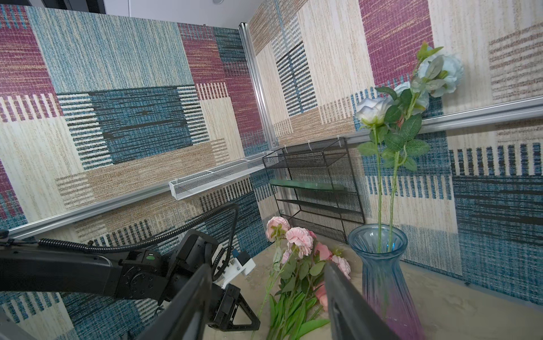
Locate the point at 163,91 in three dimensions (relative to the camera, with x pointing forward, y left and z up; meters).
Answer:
(0.701, 0.386, 0.265)

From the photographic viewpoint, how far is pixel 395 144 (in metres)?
0.393

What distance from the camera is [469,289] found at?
455mm

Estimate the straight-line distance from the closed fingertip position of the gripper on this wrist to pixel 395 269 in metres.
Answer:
0.362

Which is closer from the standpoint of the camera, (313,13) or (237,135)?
(313,13)

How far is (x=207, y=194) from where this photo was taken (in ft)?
2.585

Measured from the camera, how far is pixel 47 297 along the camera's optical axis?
1.741 ft

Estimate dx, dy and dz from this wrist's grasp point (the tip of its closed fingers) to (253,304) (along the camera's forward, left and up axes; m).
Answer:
(0.501, 0.047, -0.345)

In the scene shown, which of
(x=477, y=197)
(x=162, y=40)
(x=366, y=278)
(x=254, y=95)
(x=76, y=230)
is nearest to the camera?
(x=366, y=278)

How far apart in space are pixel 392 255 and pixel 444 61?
34.9cm

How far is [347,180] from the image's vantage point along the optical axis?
0.683 metres

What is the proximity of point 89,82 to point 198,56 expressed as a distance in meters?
0.372

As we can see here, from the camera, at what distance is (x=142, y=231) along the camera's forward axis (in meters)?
0.663

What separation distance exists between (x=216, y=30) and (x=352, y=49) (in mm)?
589

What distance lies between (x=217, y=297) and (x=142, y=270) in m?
0.150

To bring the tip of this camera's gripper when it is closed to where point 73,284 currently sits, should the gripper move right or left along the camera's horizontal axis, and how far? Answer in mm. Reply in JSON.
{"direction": "left", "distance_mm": 298}

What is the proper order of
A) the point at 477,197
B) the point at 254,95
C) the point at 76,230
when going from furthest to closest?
the point at 254,95
the point at 76,230
the point at 477,197

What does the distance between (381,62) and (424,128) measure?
196mm

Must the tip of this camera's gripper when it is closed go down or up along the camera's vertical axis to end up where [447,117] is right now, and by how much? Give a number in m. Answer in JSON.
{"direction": "up", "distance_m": 0.153}

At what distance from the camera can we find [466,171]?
445 millimetres

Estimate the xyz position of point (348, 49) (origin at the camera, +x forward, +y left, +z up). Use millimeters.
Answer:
(564, -235, 328)

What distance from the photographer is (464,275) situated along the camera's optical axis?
500 mm

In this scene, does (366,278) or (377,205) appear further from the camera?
(377,205)

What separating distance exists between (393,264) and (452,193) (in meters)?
0.292

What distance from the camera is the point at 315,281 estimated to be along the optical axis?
557 millimetres

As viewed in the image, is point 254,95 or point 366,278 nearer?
point 366,278

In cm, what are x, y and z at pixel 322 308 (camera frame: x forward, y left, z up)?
(50.8, -14.5, -34.9)
